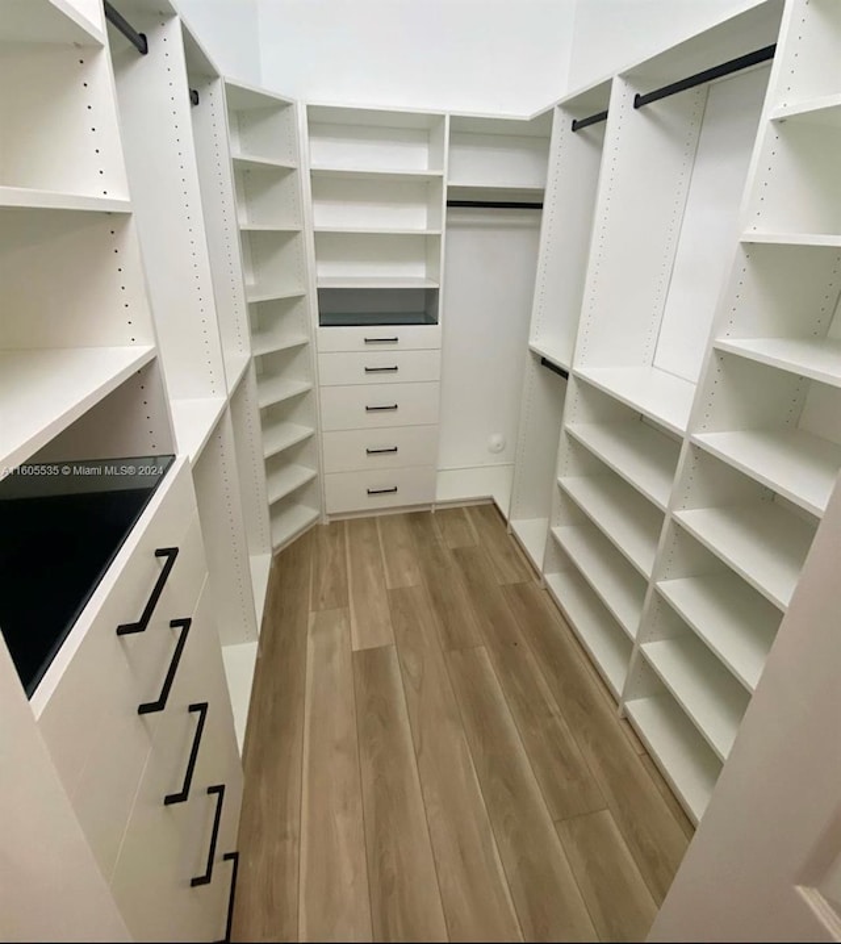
> How much distance lies between the open shelf at (727, 619) and the drawer stack at (379, 414), point to point in m? Roughly is fine.
approx. 2.0 m
> depth from camera for the drawer stack at (379, 414)
Use m. Roughly is fine.
approx. 3.3 m
> Depth-wise, which is further back, the surface at (774, 742) or the surface at (266, 46)?
the surface at (266, 46)
> What's the depth to the open shelf at (727, 619) in m? Roughly is fine.
approx. 2.0 m
> Give the 3D distance separating the surface at (266, 46) and the white drawer at (380, 338). Use m. Roughly is fine.
approx. 1.4 m
